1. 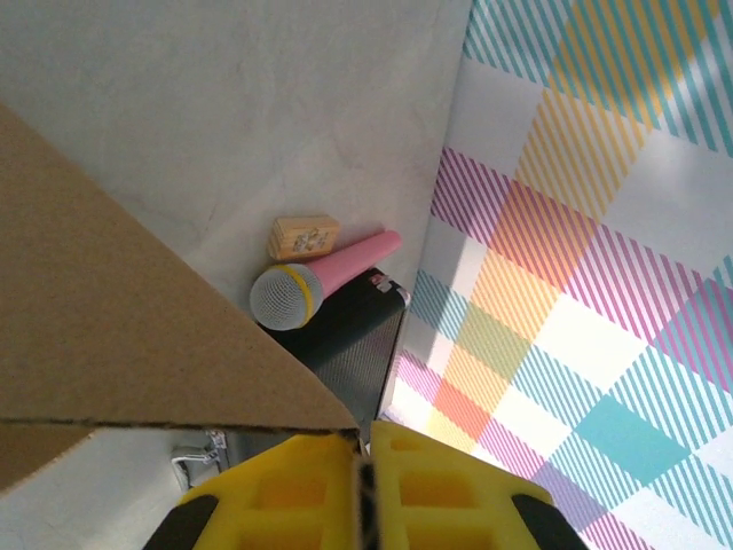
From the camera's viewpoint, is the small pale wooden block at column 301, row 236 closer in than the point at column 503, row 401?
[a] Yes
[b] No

a

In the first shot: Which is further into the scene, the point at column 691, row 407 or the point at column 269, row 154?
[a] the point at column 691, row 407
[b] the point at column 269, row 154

a

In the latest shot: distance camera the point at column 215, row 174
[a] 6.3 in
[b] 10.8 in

b

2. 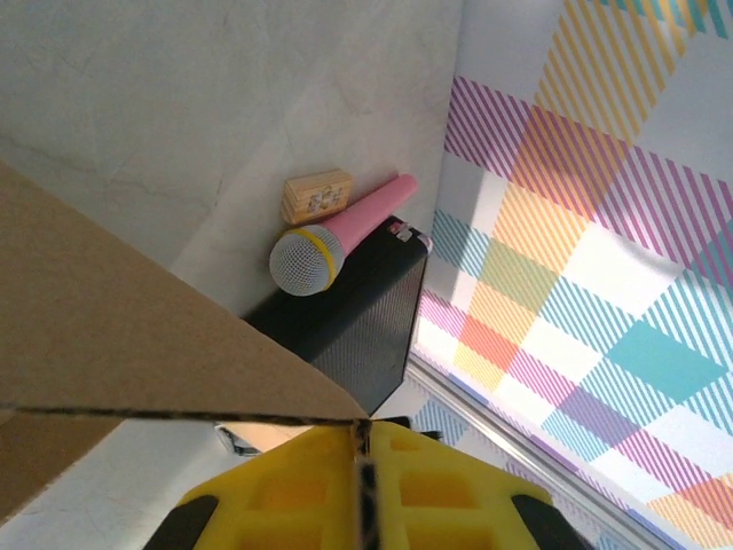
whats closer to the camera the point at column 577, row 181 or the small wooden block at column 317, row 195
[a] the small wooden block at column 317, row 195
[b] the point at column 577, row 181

a

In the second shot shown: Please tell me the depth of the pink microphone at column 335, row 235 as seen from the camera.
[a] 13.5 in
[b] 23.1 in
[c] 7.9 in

a

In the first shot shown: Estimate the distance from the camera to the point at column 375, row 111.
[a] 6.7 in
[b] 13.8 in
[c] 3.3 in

b

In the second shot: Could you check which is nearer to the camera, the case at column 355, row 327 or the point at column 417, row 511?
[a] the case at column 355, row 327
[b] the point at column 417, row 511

b

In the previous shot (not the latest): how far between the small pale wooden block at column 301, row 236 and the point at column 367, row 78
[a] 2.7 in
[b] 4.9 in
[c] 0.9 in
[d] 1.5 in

b

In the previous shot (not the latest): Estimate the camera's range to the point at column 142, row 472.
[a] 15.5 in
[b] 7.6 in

a

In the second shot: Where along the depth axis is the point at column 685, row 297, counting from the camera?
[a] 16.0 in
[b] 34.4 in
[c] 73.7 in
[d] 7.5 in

a

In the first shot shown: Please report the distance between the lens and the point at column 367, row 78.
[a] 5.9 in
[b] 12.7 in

b

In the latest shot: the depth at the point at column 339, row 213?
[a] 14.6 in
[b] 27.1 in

a

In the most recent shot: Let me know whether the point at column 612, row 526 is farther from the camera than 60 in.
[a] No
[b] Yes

a

